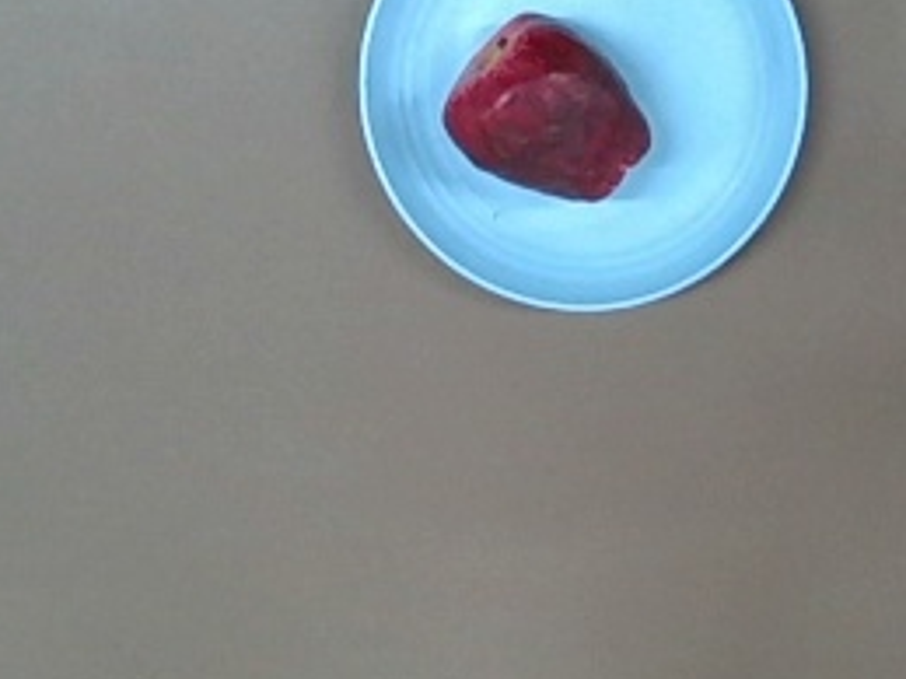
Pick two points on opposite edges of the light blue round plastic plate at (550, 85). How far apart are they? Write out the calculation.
Actual span ≈ 19.7 cm
Opposite edges: (362, 85), (806, 85)
Apparent span = 806 − 362 = 444 px
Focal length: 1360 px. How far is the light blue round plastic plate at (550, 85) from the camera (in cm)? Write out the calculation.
Distance = focal length × actual span ÷ apparent span = 1360 × 19.7 ÷ 444 = 60.3 cm
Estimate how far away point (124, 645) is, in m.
0.673
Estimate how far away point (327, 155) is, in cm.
62.9
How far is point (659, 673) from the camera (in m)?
0.672
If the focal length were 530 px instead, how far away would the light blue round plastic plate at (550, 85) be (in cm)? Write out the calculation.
Distance = focal length × actual span ÷ apparent span = 530 × 19.7 ÷ 444 = 23.5 cm
